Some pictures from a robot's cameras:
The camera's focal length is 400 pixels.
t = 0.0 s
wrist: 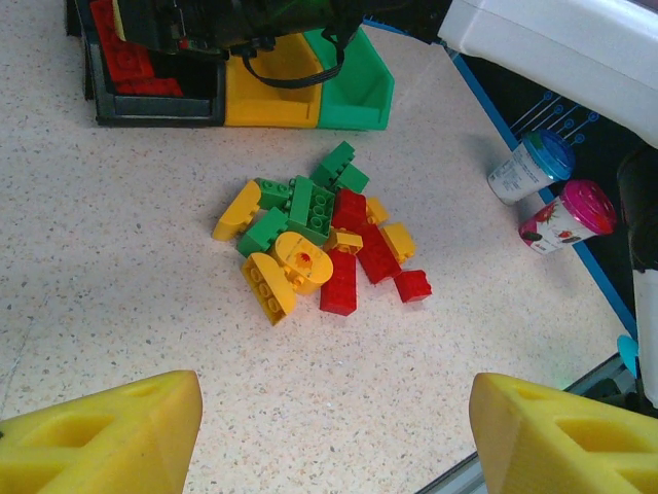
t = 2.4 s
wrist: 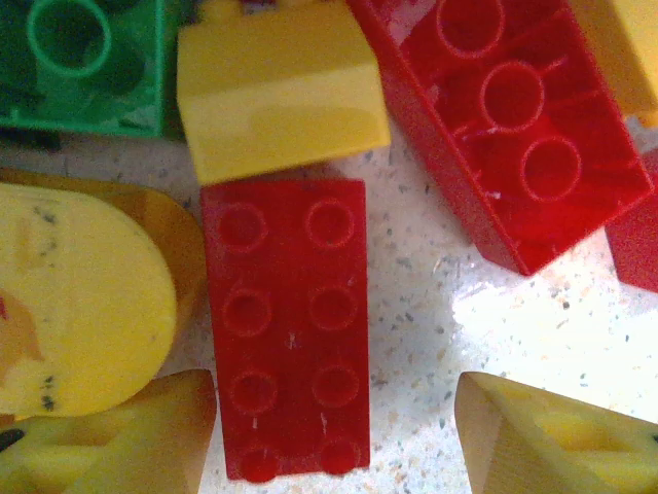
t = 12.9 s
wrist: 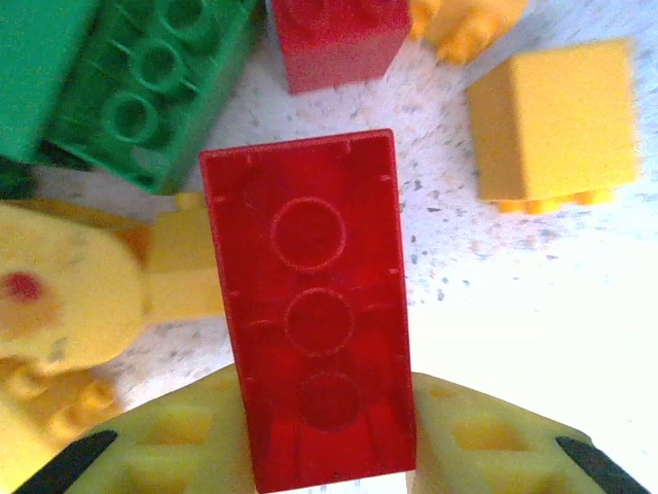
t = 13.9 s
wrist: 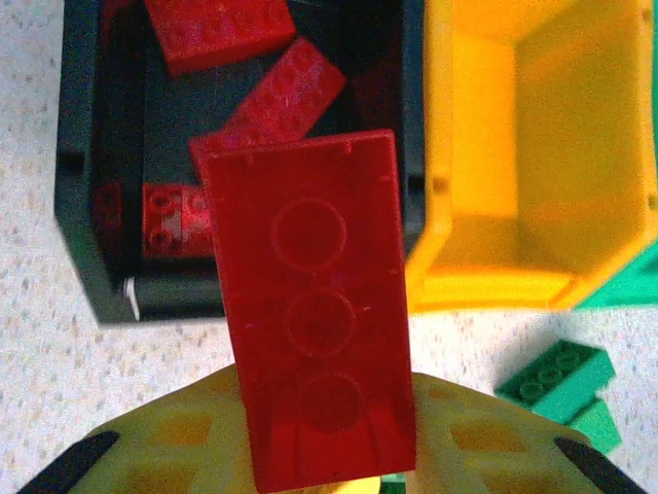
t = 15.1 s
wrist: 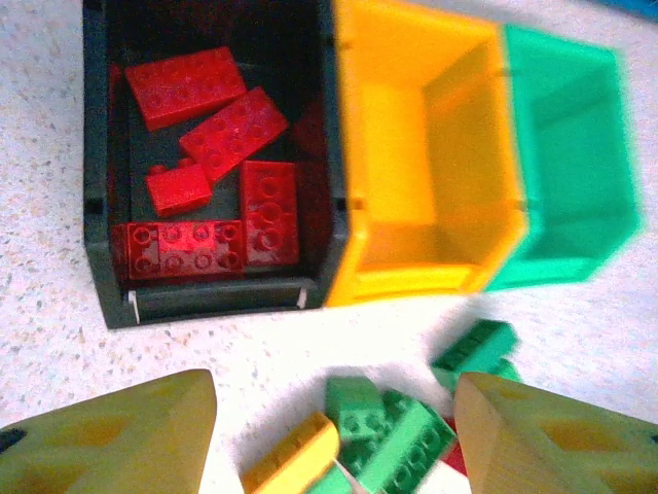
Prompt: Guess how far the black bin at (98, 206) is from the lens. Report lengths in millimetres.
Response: 166

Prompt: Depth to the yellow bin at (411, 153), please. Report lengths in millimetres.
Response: 317

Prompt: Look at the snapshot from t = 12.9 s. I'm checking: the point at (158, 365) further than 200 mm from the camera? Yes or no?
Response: no

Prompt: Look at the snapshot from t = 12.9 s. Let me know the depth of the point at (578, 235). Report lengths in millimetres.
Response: 141

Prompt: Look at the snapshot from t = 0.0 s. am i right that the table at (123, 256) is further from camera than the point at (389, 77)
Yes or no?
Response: no

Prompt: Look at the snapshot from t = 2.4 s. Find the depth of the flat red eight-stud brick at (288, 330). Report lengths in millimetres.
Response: 80

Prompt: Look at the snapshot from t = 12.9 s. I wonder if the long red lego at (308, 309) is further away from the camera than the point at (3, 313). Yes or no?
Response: no

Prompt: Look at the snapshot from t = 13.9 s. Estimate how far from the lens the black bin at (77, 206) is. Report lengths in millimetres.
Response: 116

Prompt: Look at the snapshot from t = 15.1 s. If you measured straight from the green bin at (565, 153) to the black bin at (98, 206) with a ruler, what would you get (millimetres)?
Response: 355

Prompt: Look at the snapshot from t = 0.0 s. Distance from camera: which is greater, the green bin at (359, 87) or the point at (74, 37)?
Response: green bin at (359, 87)

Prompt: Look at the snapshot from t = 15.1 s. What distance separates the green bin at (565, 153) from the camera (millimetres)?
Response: 343

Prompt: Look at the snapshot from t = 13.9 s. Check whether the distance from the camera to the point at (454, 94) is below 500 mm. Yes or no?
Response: yes

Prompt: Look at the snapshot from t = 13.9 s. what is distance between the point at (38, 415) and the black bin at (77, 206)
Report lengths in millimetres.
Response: 122

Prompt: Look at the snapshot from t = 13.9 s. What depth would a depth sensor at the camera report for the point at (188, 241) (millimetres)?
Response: 177

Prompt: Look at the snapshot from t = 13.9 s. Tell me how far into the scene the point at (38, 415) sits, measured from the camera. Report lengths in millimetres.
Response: 179

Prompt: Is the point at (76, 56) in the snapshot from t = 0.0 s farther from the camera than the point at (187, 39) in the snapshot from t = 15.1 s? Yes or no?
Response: yes

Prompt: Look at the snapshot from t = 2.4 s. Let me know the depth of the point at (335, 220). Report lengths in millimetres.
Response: 78

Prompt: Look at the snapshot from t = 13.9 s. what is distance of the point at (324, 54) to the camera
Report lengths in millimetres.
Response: 217

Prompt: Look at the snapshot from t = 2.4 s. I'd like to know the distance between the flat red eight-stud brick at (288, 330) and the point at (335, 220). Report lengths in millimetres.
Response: 24

